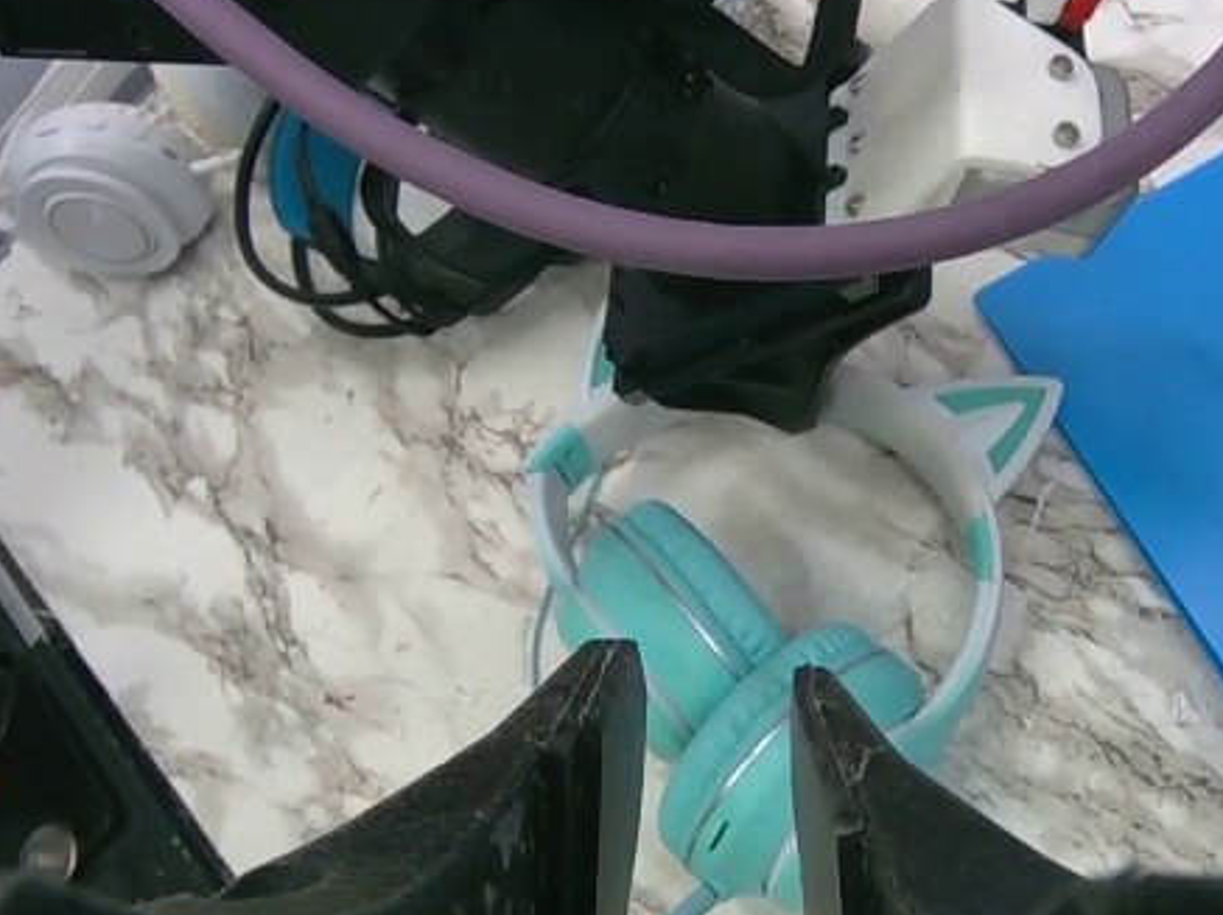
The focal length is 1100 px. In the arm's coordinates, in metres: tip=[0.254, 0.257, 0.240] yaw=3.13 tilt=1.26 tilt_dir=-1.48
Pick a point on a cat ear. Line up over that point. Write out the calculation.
Cat ear: pixel (1000, 412)
Going straight down, the gripper lands at: (942, 857)
Error right in the image ~ 0.033 m
Error up in the image ~ 0.140 m
Image right, in the arm's axes = (cos(yaw), sin(yaw)) = (cos(3.13), sin(3.13)) = (-1.000, 0.012)
Image up, in the arm's axes = (-sin(yaw), cos(yaw)) = (-0.012, -1.000)
Move = error right * image right + error up * image up = 0.033 * (-1.000, 0.012) + 0.140 * (-0.012, -1.000) = (-0.035, -0.140) m
New position = tip + move = (0.254, 0.257) + (-0.035, -0.140) = (0.219, 0.117) m
Distance to move = sqrt((-0.035)**2 + (-0.140)**2) = 0.144 m
Lined up to begin with (within 0.02 m)? 0.144 >= 0.02, so no
